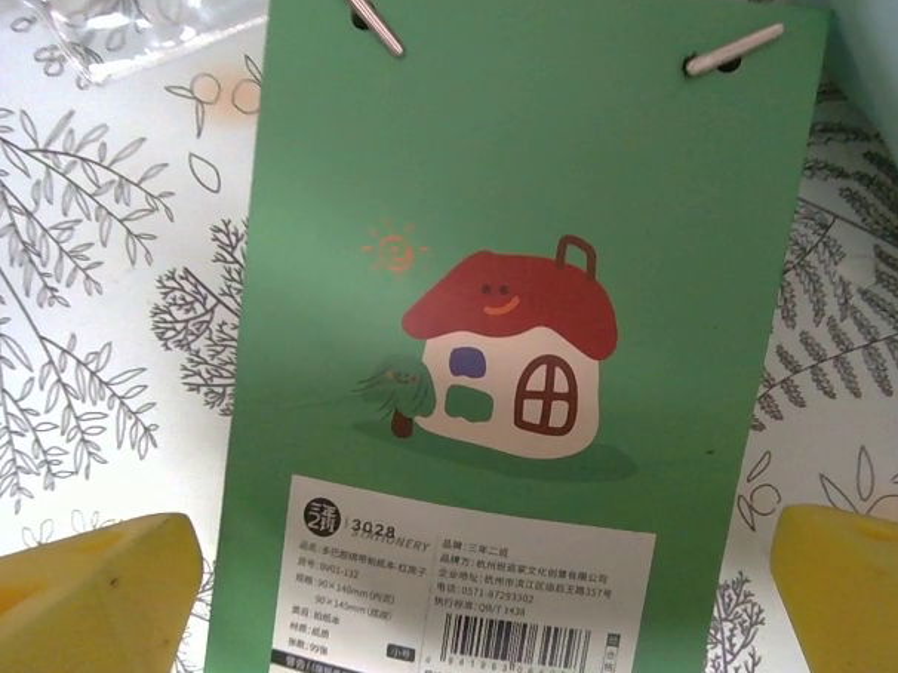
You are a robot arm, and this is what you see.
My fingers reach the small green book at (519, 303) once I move 0.6 cm to the right, 3.3 cm up and 1.8 cm forward.
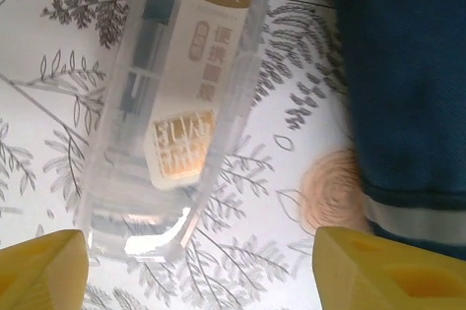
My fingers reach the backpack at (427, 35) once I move 6.4 cm to the right, 4.3 cm up and 3.5 cm forward.
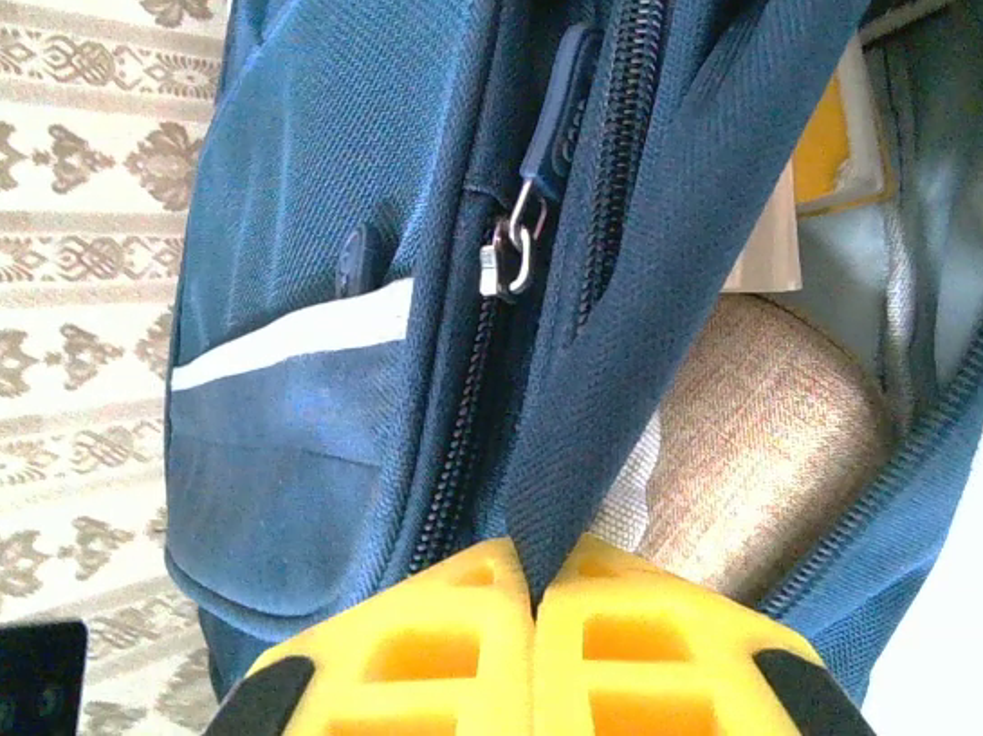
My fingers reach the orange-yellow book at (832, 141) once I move 7.1 cm to the right, 3.7 cm up and 9.2 cm forward.
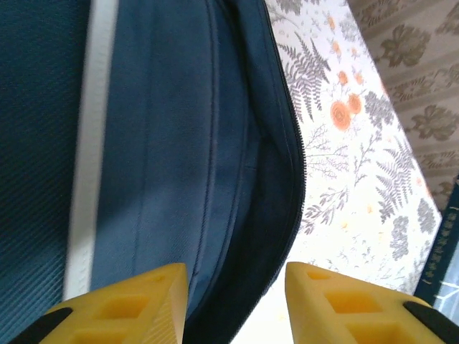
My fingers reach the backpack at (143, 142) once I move 4.6 cm to the left, 2.5 cm up and 6.1 cm forward.
